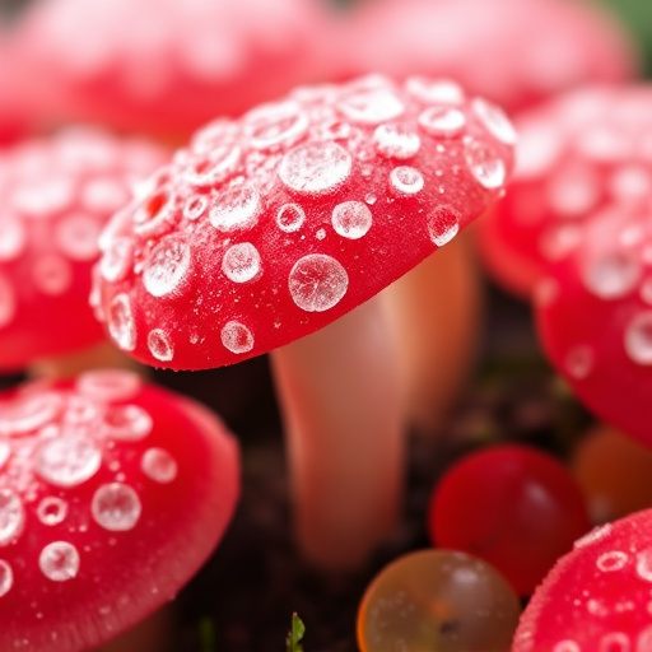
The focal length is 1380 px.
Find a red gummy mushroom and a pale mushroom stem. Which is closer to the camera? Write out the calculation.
Red gummy mushroom: pixel (307, 268), depth ~ 7.9 cm
Pale mushroom stem: pixel (343, 436), depth ~ 10.1 cm
Compare the depths: 7.9 < 10.1
Closer: red gummy mushroom
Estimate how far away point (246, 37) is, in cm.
13.2
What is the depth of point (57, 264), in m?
0.098
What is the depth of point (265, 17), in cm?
13.6
